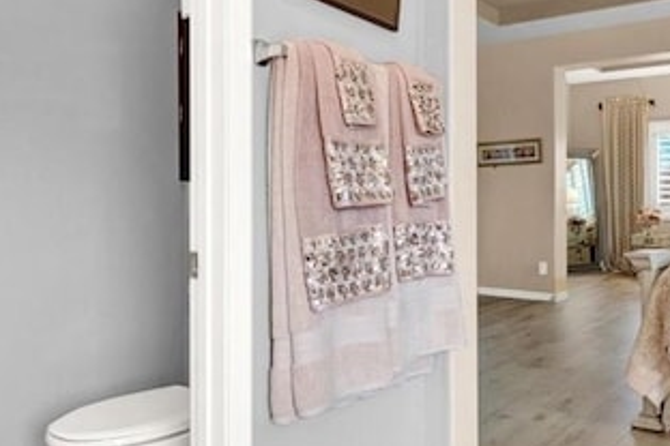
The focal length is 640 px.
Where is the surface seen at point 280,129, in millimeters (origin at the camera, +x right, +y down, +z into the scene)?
(-119, -212, 1438)

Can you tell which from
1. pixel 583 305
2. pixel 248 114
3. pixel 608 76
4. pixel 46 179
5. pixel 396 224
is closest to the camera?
pixel 248 114

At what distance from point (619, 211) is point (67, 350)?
312 inches

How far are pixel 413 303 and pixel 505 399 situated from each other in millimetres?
1967

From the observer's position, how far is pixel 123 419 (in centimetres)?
191

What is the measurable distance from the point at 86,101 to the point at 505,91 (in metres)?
4.95

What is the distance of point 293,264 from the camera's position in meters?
1.44

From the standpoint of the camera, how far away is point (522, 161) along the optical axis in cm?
637

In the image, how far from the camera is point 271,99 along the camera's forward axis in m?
1.46

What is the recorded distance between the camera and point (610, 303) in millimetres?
6179

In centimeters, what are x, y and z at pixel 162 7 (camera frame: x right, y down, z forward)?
(-69, -87, 257)

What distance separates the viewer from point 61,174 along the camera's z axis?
91.7 inches

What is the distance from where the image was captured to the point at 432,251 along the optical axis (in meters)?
1.81

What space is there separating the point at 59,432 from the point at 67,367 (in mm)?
585

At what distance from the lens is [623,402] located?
3.37 meters

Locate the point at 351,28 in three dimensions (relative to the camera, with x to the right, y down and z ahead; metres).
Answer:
(0.05, -0.53, 1.70)

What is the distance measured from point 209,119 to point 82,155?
3.88ft

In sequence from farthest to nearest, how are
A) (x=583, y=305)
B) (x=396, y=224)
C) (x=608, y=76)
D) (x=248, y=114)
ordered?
1. (x=608, y=76)
2. (x=583, y=305)
3. (x=396, y=224)
4. (x=248, y=114)

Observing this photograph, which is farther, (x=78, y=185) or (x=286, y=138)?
(x=78, y=185)

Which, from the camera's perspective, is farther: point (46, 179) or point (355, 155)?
point (46, 179)

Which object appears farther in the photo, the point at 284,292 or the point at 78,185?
the point at 78,185

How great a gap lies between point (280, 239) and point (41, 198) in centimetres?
123

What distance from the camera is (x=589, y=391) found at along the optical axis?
11.7 ft
